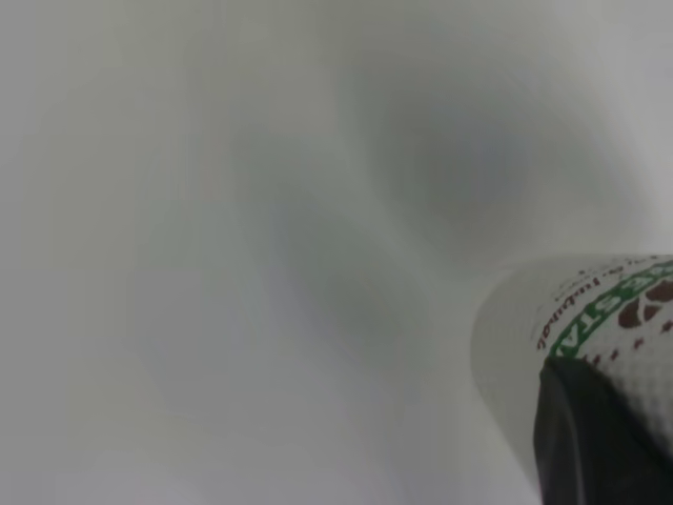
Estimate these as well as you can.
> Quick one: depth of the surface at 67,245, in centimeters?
Approx. 34.4 cm
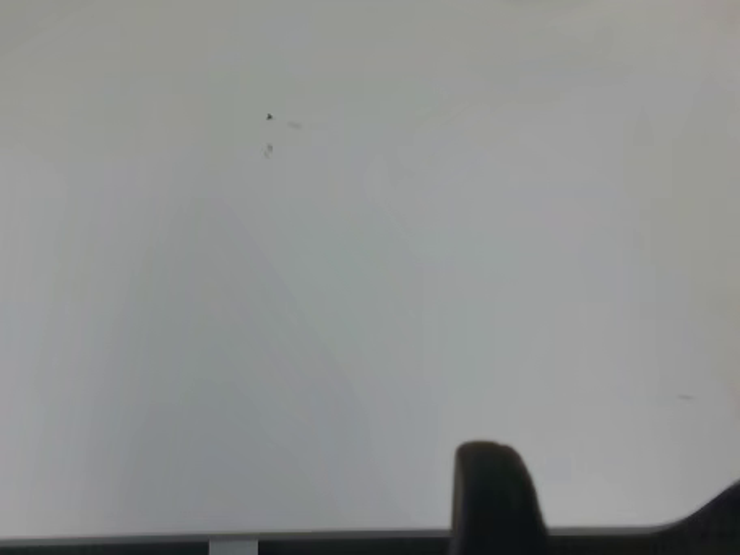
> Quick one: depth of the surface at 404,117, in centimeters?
Approx. 56.7 cm
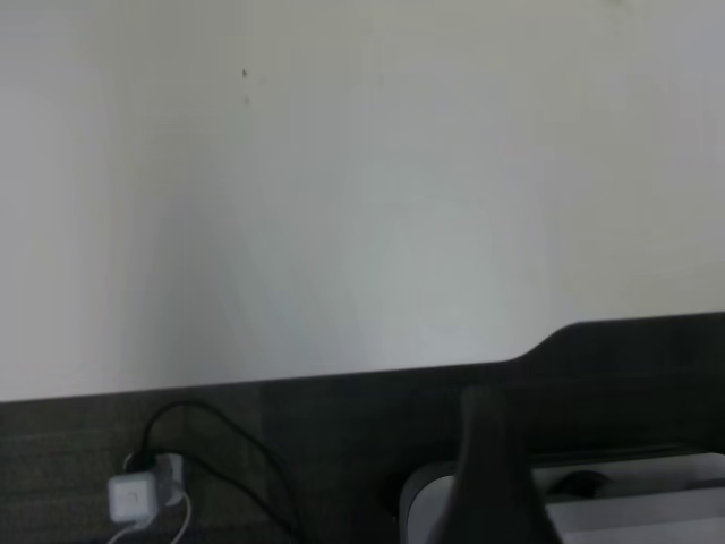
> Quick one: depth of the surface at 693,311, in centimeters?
Approx. 53.2 cm
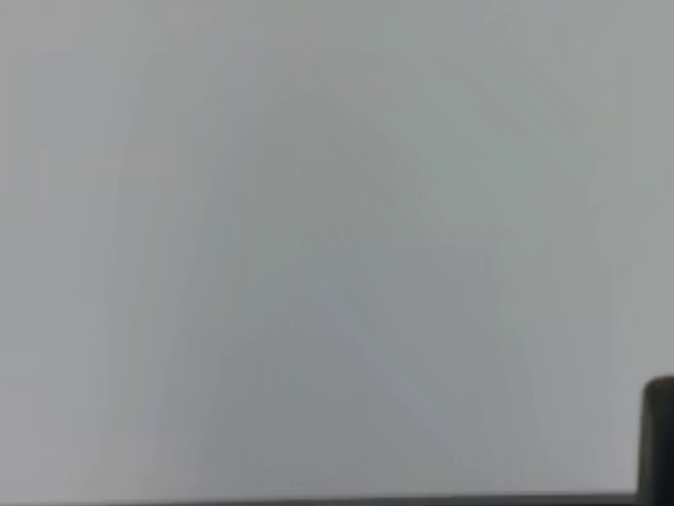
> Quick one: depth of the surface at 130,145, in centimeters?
Approx. 54.0 cm
